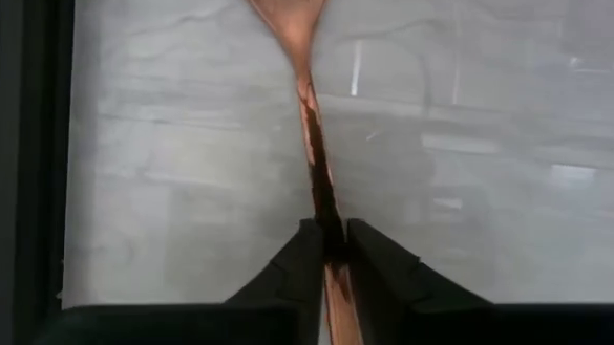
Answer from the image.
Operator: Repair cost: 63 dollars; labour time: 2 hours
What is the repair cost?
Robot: The repair cost is 63 dollars.
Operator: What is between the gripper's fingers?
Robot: The handle of a copper-coloured utensil
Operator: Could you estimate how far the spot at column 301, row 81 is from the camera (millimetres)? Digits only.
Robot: 109
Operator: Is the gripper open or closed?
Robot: The gripper looks closed, with its fingertips nearly together.
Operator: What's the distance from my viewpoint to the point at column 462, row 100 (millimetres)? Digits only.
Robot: 112
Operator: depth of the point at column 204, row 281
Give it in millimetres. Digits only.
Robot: 115
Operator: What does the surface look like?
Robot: It is a smooth, greyish surface with light streaks and a dark edge on the left.
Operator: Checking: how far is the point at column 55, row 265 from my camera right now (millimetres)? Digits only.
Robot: 110
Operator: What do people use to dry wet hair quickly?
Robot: A hair dryer
